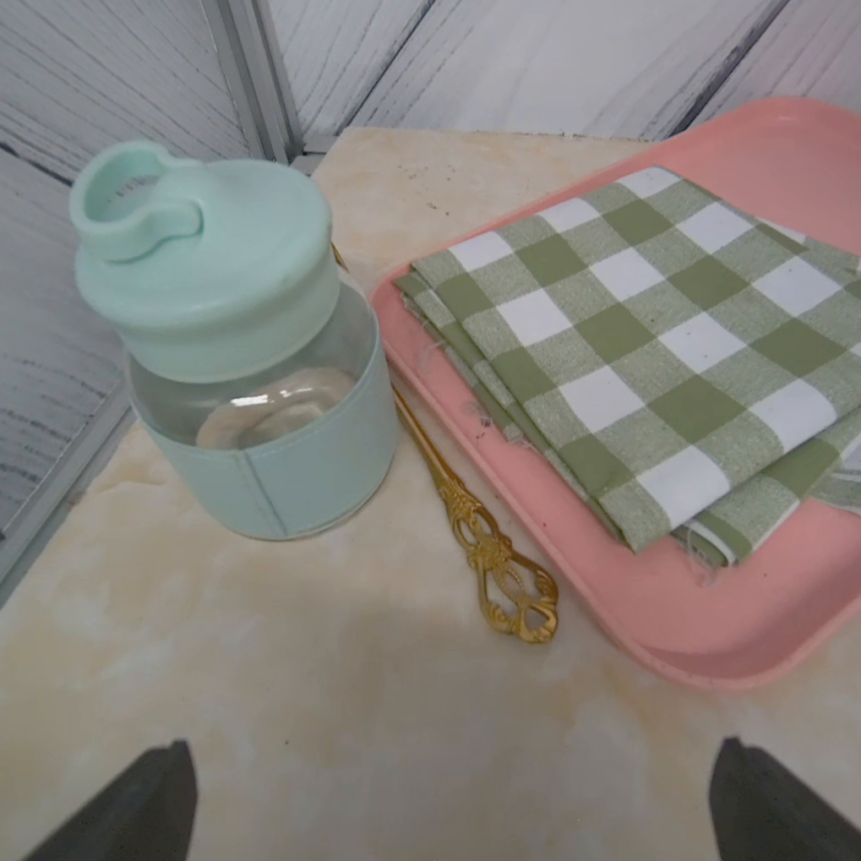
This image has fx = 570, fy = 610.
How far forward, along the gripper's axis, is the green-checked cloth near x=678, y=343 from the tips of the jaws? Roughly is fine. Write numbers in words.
fifteen centimetres
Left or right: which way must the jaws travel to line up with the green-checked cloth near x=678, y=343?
right
